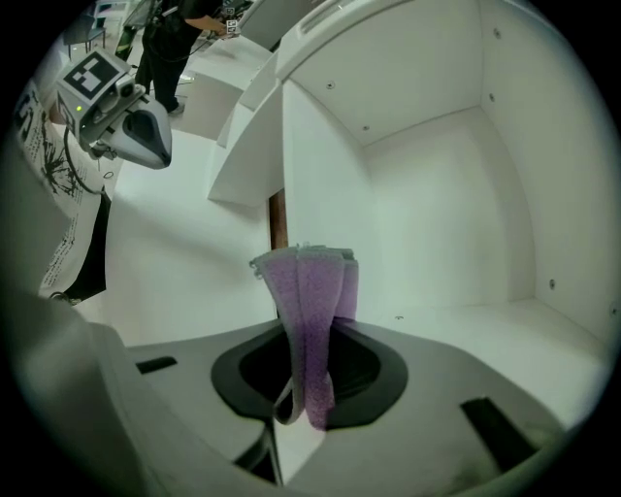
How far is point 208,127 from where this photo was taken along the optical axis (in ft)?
2.597

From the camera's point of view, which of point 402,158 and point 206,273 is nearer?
point 402,158

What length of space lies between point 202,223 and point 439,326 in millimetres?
702

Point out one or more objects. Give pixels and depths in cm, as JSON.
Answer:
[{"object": "purple cloth", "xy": [310, 292], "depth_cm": 8.8}]

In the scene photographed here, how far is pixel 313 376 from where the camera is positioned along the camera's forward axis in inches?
3.37

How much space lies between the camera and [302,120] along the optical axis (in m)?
0.154

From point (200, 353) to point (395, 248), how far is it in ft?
1.093

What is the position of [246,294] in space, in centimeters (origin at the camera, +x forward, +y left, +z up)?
(56.2, 26.5, -19.8)

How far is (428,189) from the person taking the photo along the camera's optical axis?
0.234 meters

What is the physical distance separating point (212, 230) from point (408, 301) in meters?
0.650

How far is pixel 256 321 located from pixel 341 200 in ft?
1.983

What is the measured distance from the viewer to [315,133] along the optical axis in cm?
17.4

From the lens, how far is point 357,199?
0.783 ft

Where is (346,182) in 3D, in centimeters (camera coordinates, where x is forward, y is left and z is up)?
(21.9, -5.7, 10.3)

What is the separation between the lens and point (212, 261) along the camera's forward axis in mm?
481

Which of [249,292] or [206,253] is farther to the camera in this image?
[249,292]

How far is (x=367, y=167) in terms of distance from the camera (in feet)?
1.008

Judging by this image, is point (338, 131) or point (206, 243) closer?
point (338, 131)
